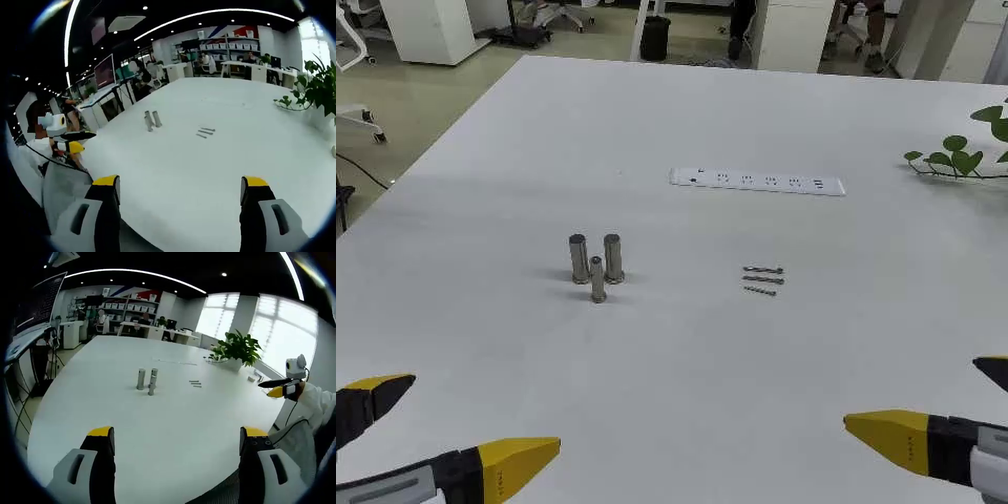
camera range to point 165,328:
3362 millimeters
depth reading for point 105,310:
3530 millimeters
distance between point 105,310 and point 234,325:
5156 millimeters
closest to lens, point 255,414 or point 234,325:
point 255,414
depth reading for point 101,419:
196 millimeters
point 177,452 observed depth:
188 millimeters
